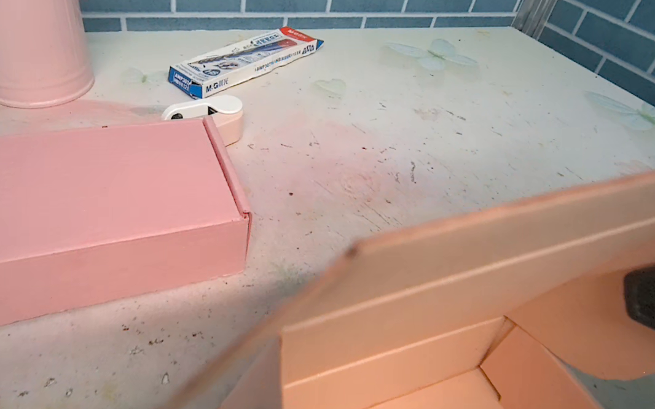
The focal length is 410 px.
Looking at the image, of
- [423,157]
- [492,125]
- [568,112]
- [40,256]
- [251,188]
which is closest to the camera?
[40,256]

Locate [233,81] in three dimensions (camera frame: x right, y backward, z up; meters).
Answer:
(-0.099, -0.412, 0.116)

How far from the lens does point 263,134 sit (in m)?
0.36

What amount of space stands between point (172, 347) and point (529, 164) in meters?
0.35

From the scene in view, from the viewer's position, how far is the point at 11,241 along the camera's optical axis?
18.1 centimetres

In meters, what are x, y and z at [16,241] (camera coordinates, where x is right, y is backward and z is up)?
(-0.151, -0.182, -0.017)

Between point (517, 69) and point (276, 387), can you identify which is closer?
point (276, 387)

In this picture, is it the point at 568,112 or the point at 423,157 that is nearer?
the point at 423,157

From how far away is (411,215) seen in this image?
12.73 inches

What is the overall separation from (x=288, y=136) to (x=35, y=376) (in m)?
0.25

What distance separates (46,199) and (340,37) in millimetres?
451

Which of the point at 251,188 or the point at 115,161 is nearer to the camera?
the point at 115,161

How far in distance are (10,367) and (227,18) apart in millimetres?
483

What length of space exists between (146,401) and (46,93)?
0.909ft

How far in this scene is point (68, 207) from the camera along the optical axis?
20.3cm

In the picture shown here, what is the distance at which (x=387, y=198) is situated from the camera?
13.10 inches

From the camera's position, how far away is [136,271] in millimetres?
212

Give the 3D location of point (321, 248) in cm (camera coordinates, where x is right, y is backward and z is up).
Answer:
(-0.7, -28.0, -2.8)

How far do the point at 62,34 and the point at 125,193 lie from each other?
7.64 inches

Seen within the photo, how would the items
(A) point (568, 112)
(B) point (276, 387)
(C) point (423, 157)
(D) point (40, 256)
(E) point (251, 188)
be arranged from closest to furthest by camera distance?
(B) point (276, 387), (D) point (40, 256), (E) point (251, 188), (C) point (423, 157), (A) point (568, 112)

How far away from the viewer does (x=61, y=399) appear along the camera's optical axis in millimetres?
177

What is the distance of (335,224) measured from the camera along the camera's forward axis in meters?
0.30

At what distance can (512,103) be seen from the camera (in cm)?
50.7
